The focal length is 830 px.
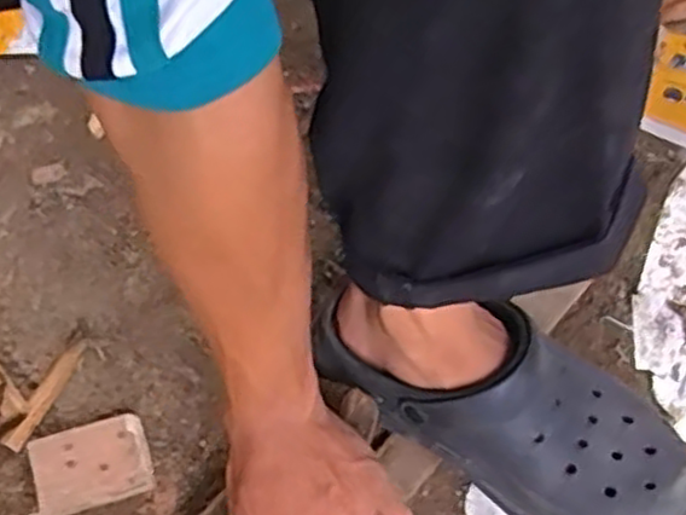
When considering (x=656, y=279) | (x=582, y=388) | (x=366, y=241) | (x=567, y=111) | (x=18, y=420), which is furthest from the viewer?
(x=656, y=279)

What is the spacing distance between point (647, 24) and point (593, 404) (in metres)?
0.283

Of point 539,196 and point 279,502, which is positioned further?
point 279,502

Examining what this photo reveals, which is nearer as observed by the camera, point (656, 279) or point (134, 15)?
point (134, 15)

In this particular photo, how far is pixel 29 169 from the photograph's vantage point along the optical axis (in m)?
0.704

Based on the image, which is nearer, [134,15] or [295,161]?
[134,15]

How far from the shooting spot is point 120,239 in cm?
68.1

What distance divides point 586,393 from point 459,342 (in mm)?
101

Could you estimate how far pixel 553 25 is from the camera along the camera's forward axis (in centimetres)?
30.2

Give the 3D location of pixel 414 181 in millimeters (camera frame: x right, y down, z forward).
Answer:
(33, -35, 385)

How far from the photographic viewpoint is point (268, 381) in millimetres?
421

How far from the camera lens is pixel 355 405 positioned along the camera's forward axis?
528mm

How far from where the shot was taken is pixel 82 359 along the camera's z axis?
2.110 ft

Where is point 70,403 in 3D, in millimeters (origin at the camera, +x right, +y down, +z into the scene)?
(-209, 112, 628)

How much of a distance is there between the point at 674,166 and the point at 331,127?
0.441 meters

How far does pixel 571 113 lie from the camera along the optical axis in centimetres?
33.9

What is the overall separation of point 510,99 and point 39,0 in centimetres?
17.8

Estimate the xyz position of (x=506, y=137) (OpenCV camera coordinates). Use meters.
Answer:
(0.068, -0.050, 0.347)

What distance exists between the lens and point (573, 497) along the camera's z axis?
497 millimetres

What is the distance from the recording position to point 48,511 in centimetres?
57.9

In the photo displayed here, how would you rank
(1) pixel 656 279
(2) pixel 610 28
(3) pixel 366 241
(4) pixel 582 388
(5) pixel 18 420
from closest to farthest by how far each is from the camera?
(2) pixel 610 28, (3) pixel 366 241, (4) pixel 582 388, (5) pixel 18 420, (1) pixel 656 279

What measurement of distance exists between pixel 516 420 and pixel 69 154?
1.453 feet

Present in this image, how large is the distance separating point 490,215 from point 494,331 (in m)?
0.140
